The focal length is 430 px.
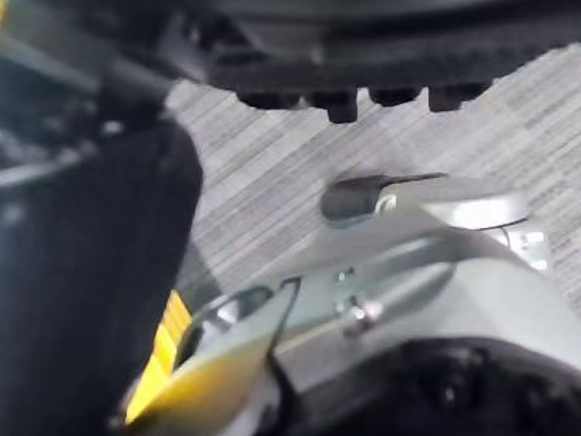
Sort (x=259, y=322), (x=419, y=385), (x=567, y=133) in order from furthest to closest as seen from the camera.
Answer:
(x=567, y=133) → (x=259, y=322) → (x=419, y=385)

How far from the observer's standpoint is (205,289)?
0.715 m

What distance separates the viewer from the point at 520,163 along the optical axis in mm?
602

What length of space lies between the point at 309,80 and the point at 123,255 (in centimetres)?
3.9

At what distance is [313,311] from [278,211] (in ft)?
1.928

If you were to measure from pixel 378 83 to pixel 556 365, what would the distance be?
54mm

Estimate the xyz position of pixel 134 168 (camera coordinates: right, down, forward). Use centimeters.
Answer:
(-2.2, -0.7, 6.1)

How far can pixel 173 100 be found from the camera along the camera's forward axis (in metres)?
0.718

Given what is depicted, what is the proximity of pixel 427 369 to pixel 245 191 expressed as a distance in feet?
2.116

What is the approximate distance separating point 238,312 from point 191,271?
1.913 feet

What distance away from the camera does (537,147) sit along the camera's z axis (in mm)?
596

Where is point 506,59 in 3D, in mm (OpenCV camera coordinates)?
(34, -25, 66)

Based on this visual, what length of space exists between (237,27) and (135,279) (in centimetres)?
3.9

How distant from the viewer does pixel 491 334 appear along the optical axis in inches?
3.23

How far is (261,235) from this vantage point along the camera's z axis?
693 millimetres

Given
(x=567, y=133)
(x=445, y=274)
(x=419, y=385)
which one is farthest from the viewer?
(x=567, y=133)

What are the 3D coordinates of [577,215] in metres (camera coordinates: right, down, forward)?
(0.403, -0.002, 0.590)

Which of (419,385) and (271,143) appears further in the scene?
(271,143)

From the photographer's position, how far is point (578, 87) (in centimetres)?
58.0

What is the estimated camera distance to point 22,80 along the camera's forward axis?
53 millimetres

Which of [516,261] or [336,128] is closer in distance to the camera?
[516,261]

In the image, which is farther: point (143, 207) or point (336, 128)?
point (336, 128)

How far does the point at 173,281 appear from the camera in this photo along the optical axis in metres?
0.079
